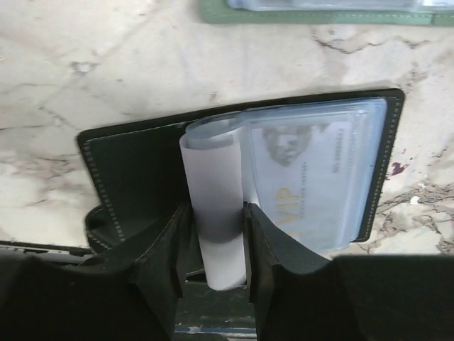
Operator: Please report the distance between the fingertips and the black card holder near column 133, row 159. (in centimetres) A rough figure will do. Leave out the unit.
Robot: 5
Operator: Does the direction the gripper faces take it within 3.4 cm of the green case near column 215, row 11? Return a boolean.
Robot: False
Operator: From the tips of the fingers, how far forward along the approach axis is the green case (centimetres)? A rough figure will do. Leave out the unit.
Robot: 4
